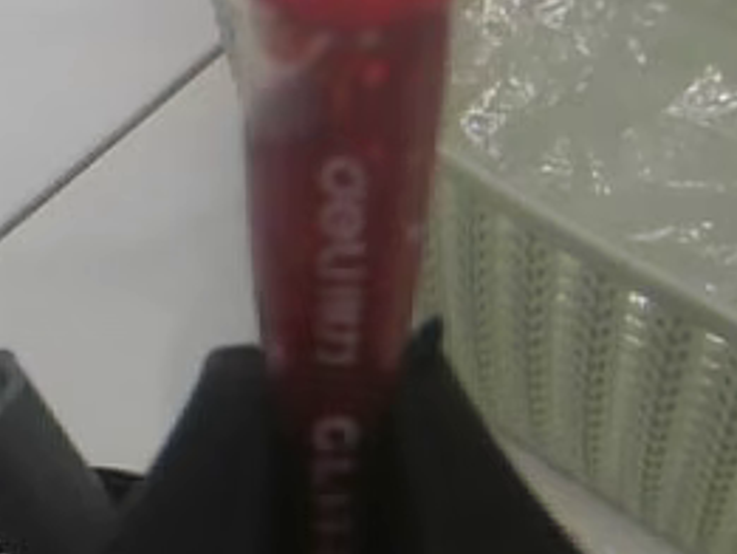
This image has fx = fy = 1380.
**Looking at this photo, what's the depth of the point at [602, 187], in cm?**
31.0 cm

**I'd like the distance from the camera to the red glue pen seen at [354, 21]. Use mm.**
84 mm

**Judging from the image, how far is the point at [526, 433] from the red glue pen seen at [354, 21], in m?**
0.191 m

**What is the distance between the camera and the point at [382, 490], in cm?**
10.4 cm

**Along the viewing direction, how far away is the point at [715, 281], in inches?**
11.6 in

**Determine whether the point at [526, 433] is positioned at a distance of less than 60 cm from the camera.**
Yes

